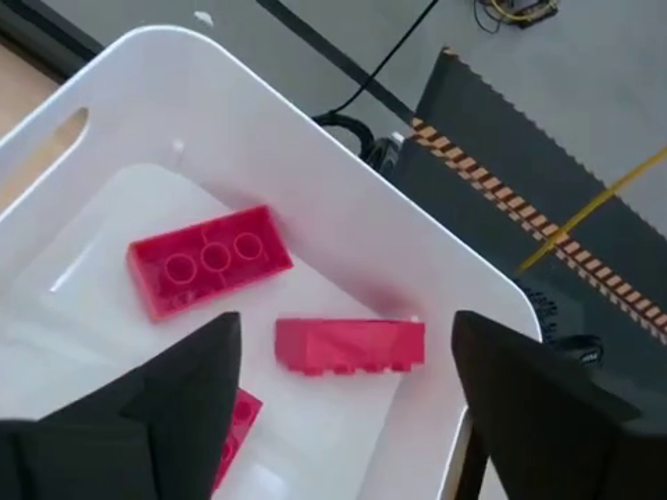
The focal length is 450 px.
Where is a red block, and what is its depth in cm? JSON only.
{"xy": [191, 264], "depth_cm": 17.9}
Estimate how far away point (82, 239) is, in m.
0.189
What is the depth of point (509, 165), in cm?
163.8
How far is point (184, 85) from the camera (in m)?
0.161
